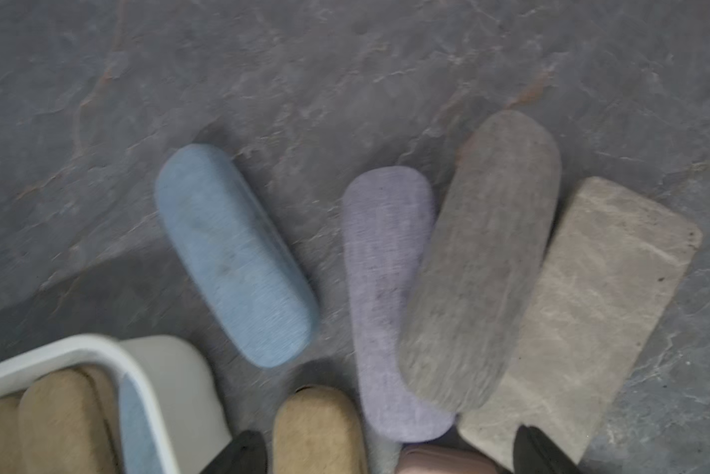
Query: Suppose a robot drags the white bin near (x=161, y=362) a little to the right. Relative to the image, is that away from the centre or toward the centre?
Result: Toward the centre
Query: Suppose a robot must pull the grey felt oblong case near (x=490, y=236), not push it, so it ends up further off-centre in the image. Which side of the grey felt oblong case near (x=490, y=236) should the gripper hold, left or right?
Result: Right
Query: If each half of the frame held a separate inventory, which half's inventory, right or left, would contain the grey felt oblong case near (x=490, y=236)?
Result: Right
